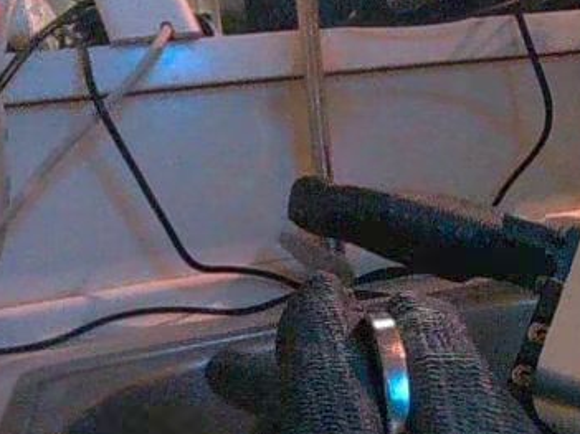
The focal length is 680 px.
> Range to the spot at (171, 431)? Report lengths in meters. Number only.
0.493
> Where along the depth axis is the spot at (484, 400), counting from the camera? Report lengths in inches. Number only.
2.6
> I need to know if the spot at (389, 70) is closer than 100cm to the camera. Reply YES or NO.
YES
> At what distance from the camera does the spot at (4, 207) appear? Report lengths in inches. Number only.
21.6
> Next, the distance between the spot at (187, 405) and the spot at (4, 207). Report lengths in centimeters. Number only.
22.2
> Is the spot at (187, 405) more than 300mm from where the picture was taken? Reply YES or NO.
YES
